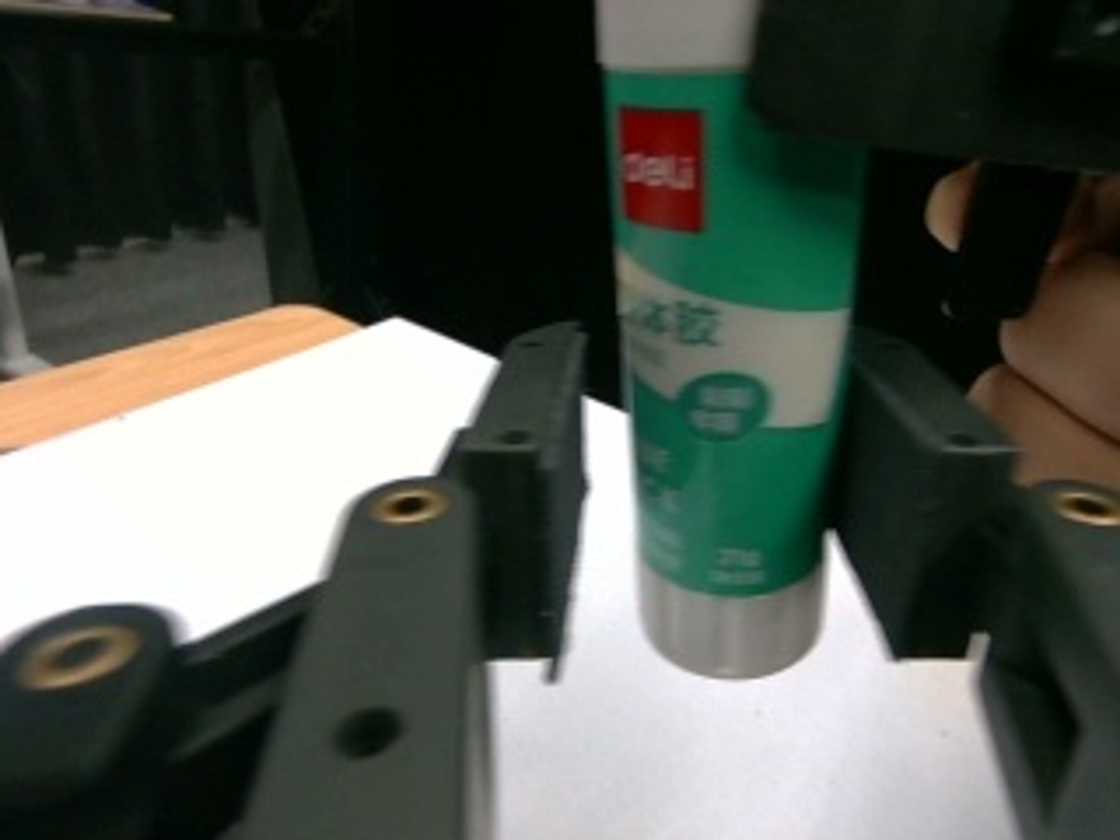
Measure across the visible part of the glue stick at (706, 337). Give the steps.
Real span ≈ 2.7 cm
Edges: (622, 343), (849, 328)
Span in pixels = √((849 − 622)² + (343 − 328)²) = 227 px
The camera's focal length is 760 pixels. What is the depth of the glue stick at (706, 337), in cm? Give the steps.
Distance from the camera = focal length × real span ÷ span in pixels = 760 × 2.7 ÷ 227 = 9.0 cm
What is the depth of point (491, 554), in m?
0.08
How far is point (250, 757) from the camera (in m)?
0.06
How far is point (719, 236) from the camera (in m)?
0.08
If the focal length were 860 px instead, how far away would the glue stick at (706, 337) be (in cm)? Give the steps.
Distance from the camera = focal length × real span ÷ span in pixels = 860 × 2.7 ÷ 227 = 10.2 cm
